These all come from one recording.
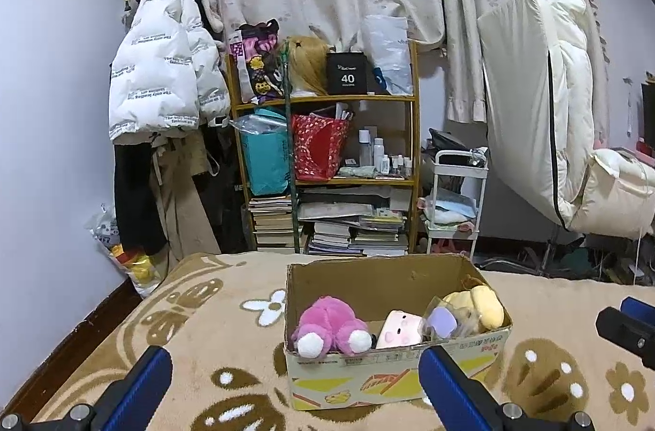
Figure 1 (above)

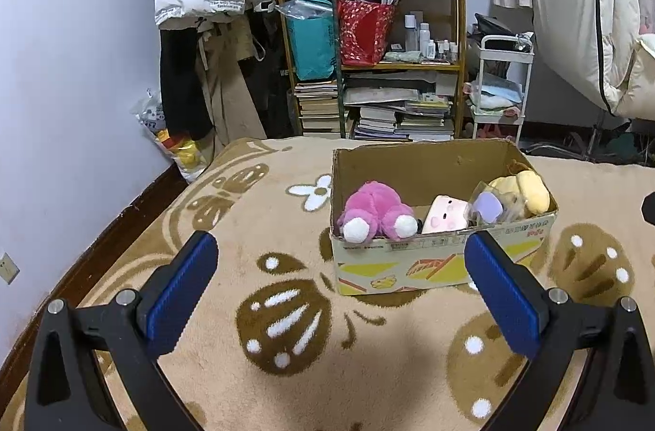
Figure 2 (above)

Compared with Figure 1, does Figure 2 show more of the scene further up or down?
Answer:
down
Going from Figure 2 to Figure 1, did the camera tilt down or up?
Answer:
up
